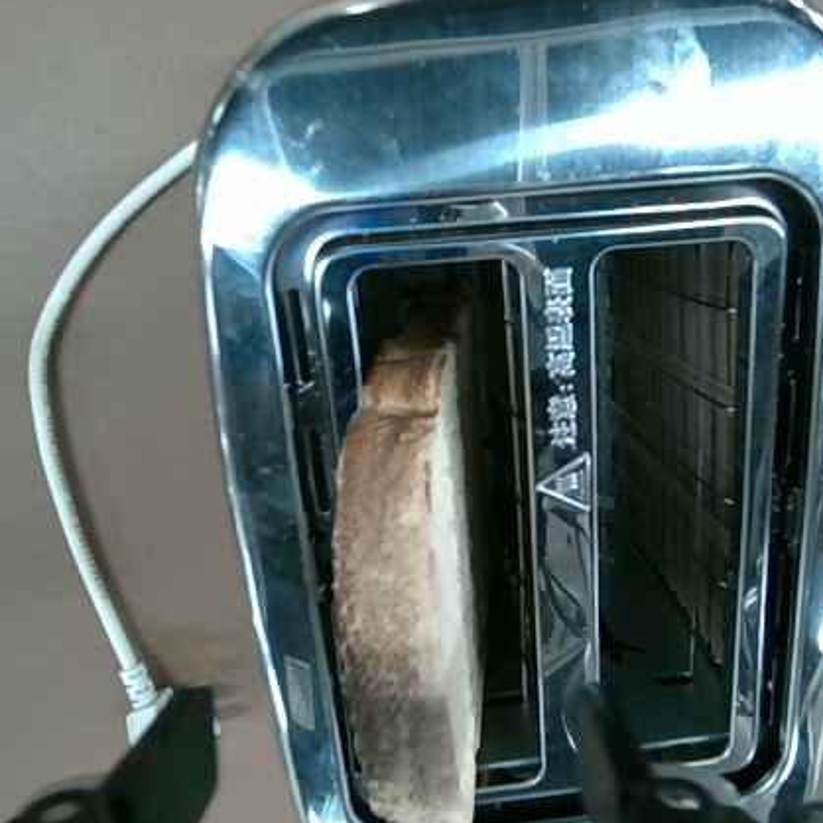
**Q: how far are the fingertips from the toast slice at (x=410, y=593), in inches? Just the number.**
1.6

